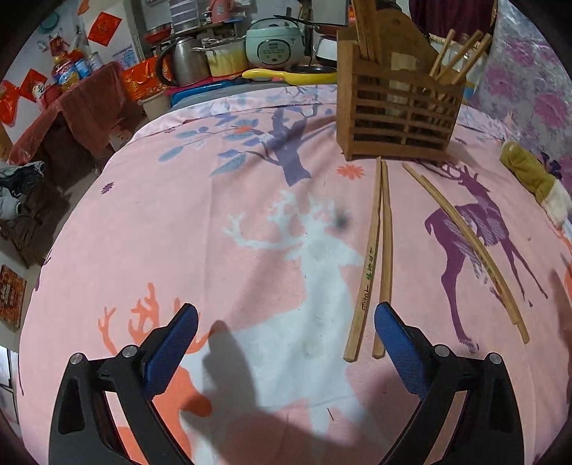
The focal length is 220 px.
Need depth of the slatted wooden utensil holder at (397, 107) from the camera. From the lens, the slatted wooden utensil holder at (397, 107) is about 179 mm away.
Which one is closer to the lens, the surface at (288, 211) or the surface at (403, 277), in this image? In the comparison between the surface at (288, 211) and the surface at (403, 277), the closer to the camera is the surface at (403, 277).
How far away does the surface at (215, 82) sit from the point where this was shot? The camera is separated from the surface at (215, 82) by 615 mm.
the surface at (310, 229) further than 100 mm from cam
Return a boolean. True
Quick one: depth of the surface at (276, 112)? The photo places the surface at (276, 112) at a depth of 323 mm.
